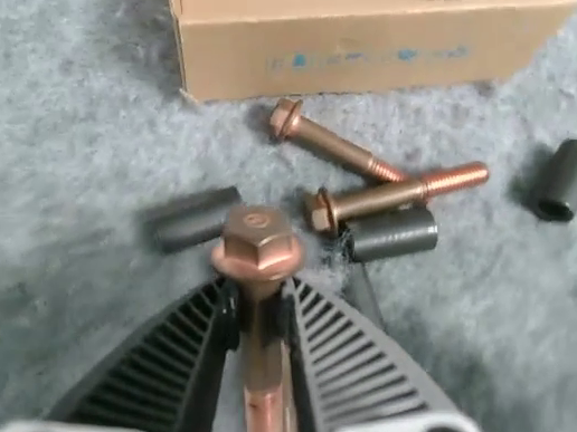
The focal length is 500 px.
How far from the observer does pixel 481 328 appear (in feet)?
0.654

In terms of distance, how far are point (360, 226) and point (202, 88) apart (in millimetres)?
85

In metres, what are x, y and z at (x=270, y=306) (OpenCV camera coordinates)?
(-0.004, 0.021, 0.117)

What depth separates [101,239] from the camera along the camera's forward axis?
0.628 ft

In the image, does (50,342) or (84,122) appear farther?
(84,122)

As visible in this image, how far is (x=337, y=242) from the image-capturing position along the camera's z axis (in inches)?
7.91

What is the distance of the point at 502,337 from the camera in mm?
199

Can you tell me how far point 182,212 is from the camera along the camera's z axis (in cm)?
18.5

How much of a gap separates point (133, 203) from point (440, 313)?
5.02 inches

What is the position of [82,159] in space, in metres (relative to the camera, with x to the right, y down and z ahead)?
(-0.084, -0.023, 0.201)

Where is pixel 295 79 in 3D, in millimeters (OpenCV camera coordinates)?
(3, -57, 210)

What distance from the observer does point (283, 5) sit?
23.8 cm

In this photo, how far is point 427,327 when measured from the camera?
0.197 m

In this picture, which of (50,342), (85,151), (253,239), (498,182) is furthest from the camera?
(498,182)

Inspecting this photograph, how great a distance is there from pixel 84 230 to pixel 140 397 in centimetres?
12.0

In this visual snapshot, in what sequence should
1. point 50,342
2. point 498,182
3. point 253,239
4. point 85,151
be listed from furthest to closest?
point 498,182 → point 85,151 → point 50,342 → point 253,239

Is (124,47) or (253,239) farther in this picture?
(124,47)

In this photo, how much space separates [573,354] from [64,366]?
18.9 cm

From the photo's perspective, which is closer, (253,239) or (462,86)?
(253,239)

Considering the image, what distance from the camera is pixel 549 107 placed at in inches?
9.42

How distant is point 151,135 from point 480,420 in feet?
0.549

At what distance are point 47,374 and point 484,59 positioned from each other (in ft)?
0.696

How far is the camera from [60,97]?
20.9cm
